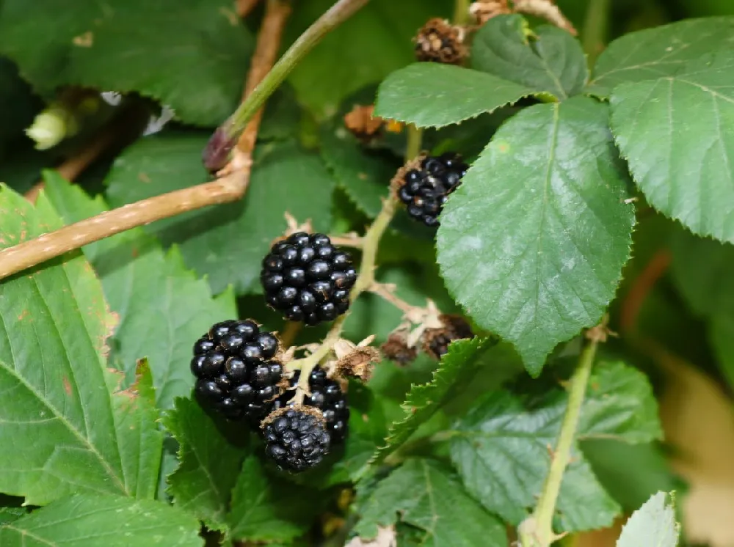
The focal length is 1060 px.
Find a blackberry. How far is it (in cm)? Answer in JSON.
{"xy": [237, 369], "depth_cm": 20.5}
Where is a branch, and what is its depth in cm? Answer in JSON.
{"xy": [564, 446], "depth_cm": 23.5}
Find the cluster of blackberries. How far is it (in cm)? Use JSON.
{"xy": [267, 394], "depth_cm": 20.9}
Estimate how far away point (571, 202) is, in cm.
21.1
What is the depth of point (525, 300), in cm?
20.7
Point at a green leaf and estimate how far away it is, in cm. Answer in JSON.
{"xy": [540, 227], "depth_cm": 21.0}
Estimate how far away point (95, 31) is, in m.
0.278
